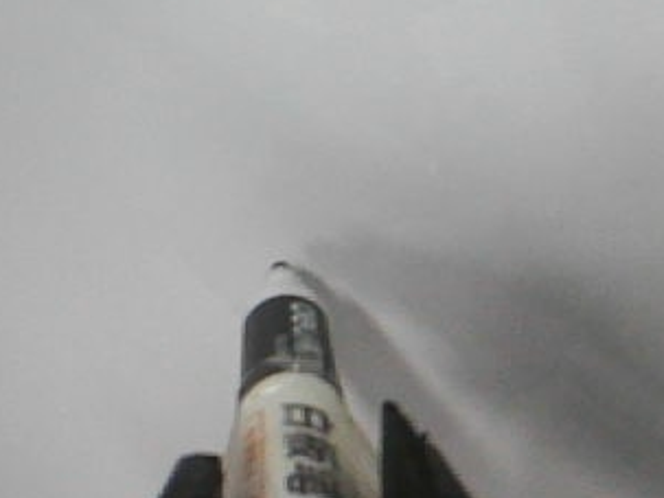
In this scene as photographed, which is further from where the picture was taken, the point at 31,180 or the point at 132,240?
the point at 31,180

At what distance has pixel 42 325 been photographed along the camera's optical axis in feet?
1.025

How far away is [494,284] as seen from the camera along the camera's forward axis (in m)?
0.180

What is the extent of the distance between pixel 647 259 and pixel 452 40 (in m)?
0.045

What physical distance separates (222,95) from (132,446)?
0.124 m

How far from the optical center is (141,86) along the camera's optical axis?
0.231m

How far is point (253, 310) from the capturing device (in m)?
0.172

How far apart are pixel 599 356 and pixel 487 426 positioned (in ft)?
0.100

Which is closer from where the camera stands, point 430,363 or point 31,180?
point 430,363

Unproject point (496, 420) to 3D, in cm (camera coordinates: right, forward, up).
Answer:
(2.9, 19.0, -3.0)

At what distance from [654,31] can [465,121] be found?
0.035 metres

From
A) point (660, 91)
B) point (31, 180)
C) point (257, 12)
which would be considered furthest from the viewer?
point (31, 180)

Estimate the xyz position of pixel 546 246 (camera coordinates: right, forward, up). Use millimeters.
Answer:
(34, 170, 0)

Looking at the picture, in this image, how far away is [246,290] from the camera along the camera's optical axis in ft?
0.750

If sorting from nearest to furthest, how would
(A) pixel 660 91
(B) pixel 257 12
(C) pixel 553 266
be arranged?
(A) pixel 660 91 < (C) pixel 553 266 < (B) pixel 257 12

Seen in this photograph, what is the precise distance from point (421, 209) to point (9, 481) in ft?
0.820

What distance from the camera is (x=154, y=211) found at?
0.244 meters

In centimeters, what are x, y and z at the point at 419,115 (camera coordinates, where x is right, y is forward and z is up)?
(1.4, 17.9, 2.2)

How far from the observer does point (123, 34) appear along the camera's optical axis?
22.9 cm

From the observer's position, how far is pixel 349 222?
200mm

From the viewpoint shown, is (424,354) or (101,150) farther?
(101,150)

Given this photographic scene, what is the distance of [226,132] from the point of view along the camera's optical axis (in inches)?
8.43

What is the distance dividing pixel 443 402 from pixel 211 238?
6.4 centimetres
